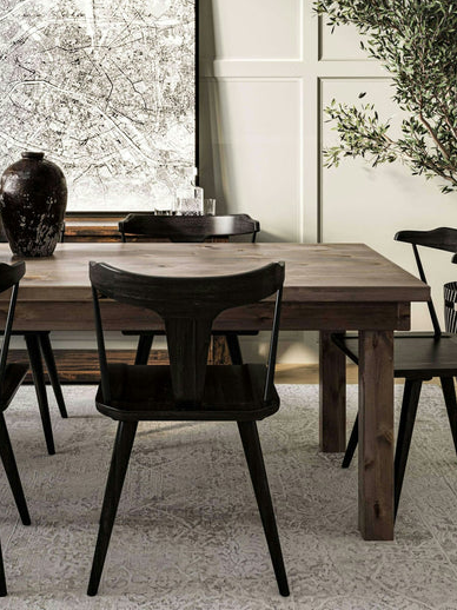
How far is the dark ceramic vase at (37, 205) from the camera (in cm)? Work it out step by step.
Opposite edges: (32, 151), (32, 258)
Actual size ~ 33.7 cm
Size in the image = 258 - 151 = 107 px
Focal length ~ 910 px
Depth = focal length * actual size / size in the image = 910 * 33.7 / 107 = 286.6 cm
